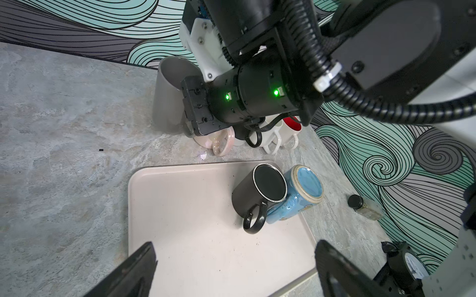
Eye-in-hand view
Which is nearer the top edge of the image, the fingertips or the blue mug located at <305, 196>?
The blue mug located at <305, 196> is closer to the top edge than the fingertips.

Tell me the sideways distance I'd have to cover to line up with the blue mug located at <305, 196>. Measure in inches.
5.4 in right or so.

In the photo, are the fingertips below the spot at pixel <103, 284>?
No.

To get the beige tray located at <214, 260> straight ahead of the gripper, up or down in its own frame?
It's down in the gripper's frame.

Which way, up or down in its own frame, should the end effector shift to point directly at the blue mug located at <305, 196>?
It's down.

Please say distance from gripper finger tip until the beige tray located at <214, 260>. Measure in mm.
I estimate 245 mm.

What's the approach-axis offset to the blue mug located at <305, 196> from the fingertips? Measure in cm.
Approximately 19.1 cm.

